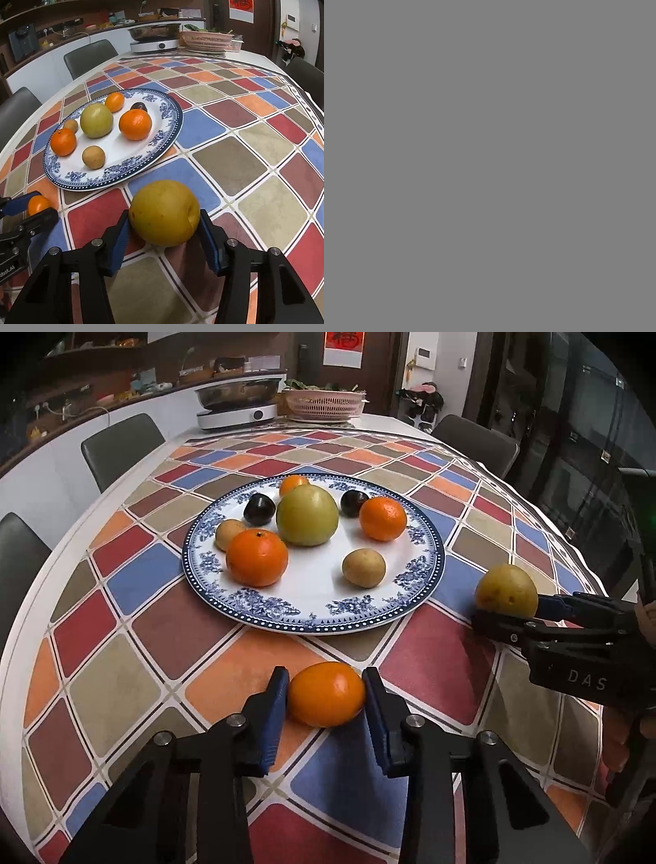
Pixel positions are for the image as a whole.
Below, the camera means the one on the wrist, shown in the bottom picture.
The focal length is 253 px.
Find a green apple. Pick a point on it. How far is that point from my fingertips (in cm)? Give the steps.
Where the fingertips would meet: pixel (324, 676), depth ~ 13.1 cm
Green apple: pixel (308, 516), depth ~ 17.0 cm
Ahead = object depth - fingertip depth = 17.0 - 13.1 = 3.9 cm
Right of the fingertips ~ -1.2 cm
Down from the fingertips ~ -10.1 cm
Total distance = sqrt(ahead**2 + right**2 + down**2) = sqrt(3.9**2 + (-1.2)**2 + (-10.1)**2) = 10.9 cm
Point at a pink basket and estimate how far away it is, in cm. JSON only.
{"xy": [324, 405], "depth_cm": 50.5}
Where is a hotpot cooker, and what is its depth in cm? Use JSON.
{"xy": [238, 410], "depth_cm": 47.6}
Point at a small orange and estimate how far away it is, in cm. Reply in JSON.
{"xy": [326, 694], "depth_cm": 10.3}
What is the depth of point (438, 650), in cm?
14.6
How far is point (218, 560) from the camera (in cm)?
17.2
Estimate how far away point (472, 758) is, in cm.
6.3
